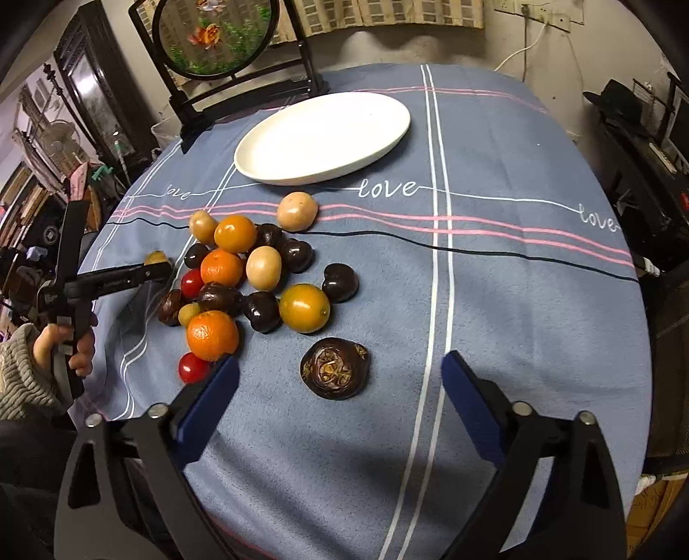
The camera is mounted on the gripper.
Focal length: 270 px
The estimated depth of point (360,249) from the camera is 23.5 cm.
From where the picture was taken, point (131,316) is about 26.8 cm away.
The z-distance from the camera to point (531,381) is 14.0 cm.
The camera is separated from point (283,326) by 21.5 cm.
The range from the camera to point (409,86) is 38.2 cm.
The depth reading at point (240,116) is 51.2 cm.
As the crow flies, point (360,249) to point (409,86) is 38.0 cm.
